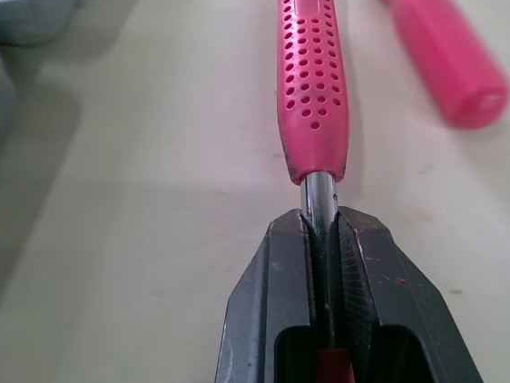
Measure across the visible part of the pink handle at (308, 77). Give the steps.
Physical span ≈ 2.1 cm
Edges: (278, 79), (344, 76)
Span in the image = √((344 - 278)² + (79 - 76)²) = 66 px
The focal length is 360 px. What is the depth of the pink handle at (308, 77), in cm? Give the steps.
Depth = focal length × physical span / span in the image = 360 × 2.1 / 66 = 11.5 cm
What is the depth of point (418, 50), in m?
0.146
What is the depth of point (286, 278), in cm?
6.5
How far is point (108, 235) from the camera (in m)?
0.108
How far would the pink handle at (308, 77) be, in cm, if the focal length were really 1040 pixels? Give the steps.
Depth = focal length × physical span / span in the image = 1040 × 2.1 / 66 = 33.1 cm
